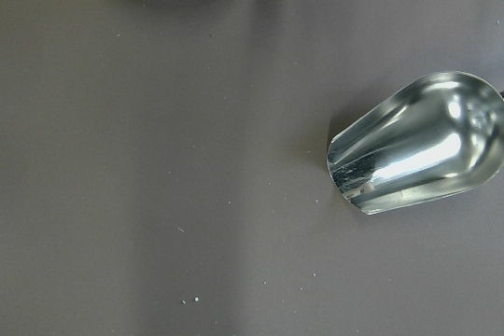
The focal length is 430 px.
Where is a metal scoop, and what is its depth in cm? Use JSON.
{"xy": [424, 142], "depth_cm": 35.4}
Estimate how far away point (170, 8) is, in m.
0.372
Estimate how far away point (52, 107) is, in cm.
36.6
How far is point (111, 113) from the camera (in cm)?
36.8
